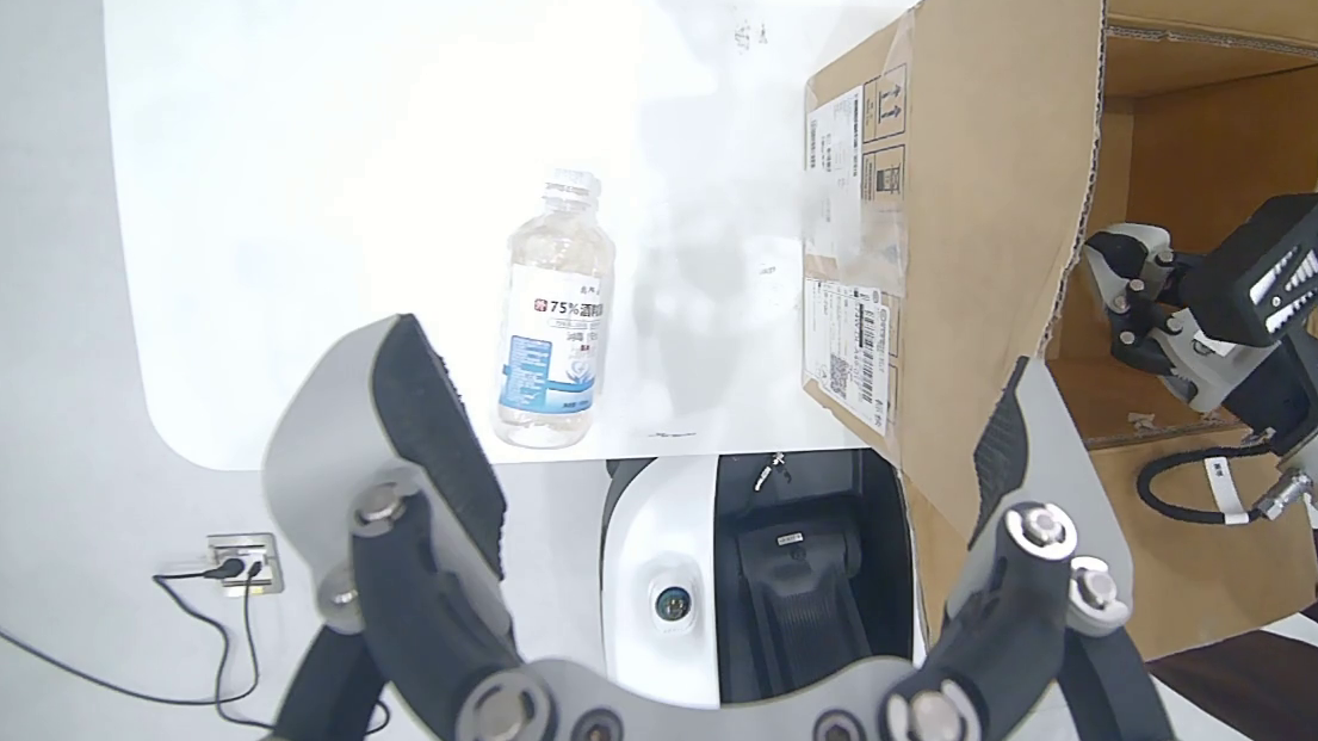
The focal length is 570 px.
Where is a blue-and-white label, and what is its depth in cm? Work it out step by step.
Pixel: (555, 315)
Edges: (544, 413), (559, 272)
Size in the image = sqrt((559 - 544)**2 + (413 - 272)**2) = 142 px
True size ~ 8.9 cm
Depth = focal length * true size / size in the image = 570 * 8.9 / 142 = 35.7 cm
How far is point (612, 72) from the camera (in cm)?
38.7
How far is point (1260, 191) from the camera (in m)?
0.374
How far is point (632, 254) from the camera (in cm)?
41.6
